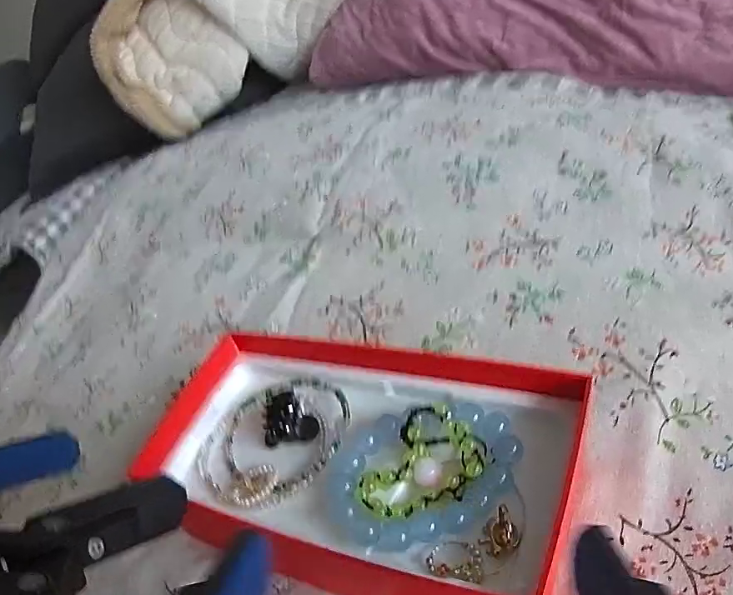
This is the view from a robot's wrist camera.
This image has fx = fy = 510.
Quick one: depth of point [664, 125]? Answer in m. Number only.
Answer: 0.347
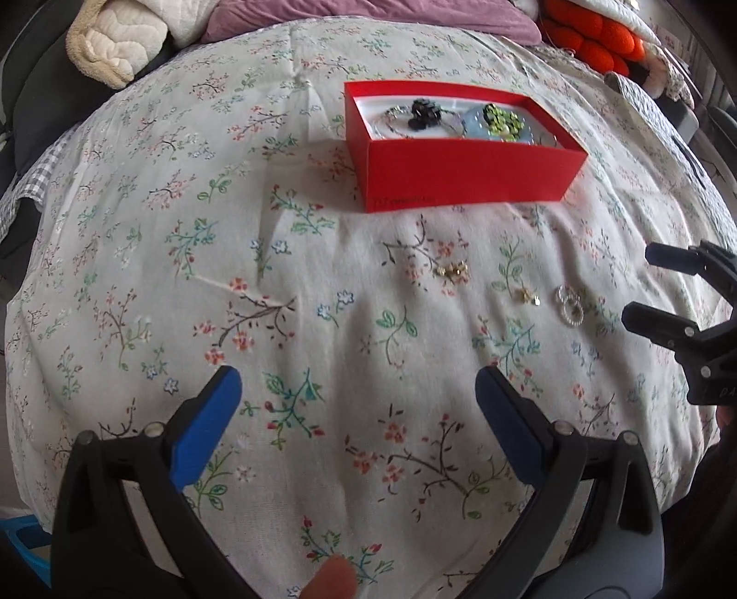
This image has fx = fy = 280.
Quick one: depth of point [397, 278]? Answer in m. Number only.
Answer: 0.157
